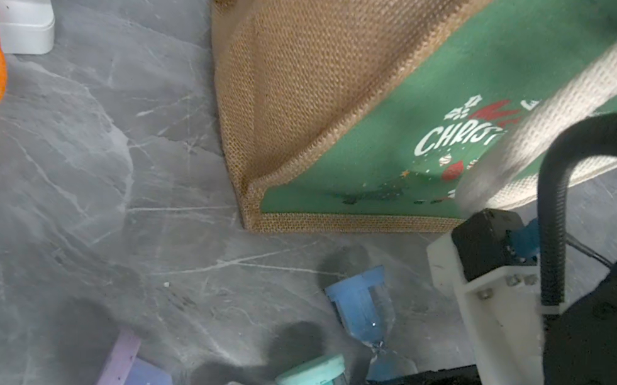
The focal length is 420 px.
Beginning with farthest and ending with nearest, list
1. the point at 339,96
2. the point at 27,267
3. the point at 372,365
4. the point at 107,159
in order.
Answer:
the point at 372,365 > the point at 107,159 > the point at 27,267 > the point at 339,96

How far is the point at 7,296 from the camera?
21.0cm

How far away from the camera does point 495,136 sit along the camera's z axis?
26.0 centimetres

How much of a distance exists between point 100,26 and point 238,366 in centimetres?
22.4

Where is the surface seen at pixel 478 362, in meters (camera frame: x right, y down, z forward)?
(0.076, 0.072, 0.181)

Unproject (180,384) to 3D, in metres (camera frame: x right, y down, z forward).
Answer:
(-0.073, 0.102, 0.231)

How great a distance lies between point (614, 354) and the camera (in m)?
0.10

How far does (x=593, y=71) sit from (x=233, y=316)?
0.21m

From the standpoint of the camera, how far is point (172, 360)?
23.4 centimetres

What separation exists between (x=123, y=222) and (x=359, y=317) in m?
0.16

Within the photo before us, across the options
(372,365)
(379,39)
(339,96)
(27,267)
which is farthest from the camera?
(372,365)

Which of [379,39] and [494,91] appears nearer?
[379,39]

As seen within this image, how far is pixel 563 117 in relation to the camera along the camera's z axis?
153 mm

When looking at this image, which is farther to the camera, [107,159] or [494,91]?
[107,159]

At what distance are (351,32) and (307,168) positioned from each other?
69 millimetres

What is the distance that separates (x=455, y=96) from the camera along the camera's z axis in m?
0.20

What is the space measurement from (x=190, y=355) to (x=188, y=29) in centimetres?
21.8

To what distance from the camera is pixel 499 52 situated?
0.559 ft

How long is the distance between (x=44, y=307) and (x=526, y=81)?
0.845 feet

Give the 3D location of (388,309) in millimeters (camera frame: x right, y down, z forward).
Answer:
(56, 79, 289)

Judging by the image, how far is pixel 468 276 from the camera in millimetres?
200

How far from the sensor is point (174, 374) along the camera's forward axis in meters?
0.23

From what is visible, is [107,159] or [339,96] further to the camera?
[107,159]
